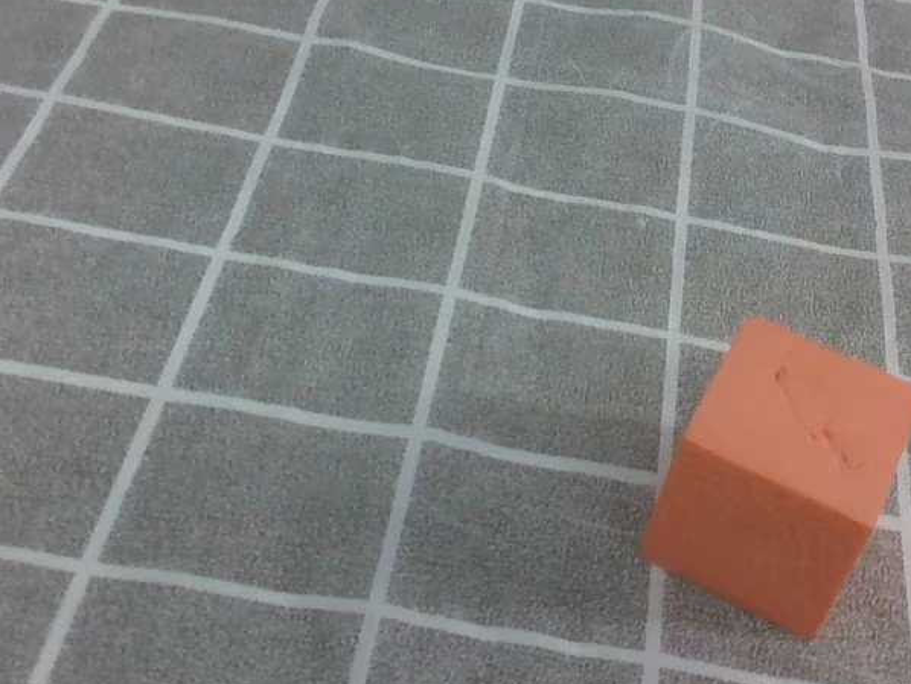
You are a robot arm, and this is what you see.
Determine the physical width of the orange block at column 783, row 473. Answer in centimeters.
3.4 cm
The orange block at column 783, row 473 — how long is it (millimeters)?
47 mm
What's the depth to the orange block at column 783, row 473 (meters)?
0.223 m
